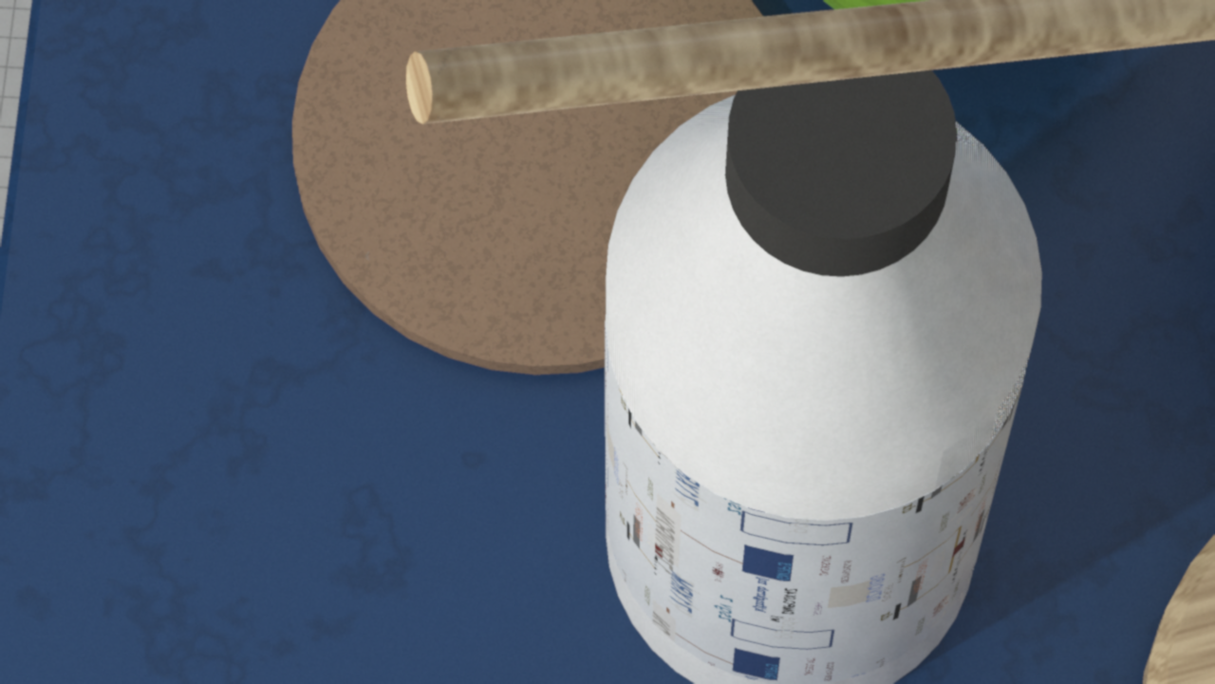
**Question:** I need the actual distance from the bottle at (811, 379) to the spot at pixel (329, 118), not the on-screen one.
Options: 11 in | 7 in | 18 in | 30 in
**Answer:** 7 in

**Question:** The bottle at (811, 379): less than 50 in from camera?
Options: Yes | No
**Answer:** Yes

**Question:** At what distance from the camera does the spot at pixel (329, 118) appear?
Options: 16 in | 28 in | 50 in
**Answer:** 28 in

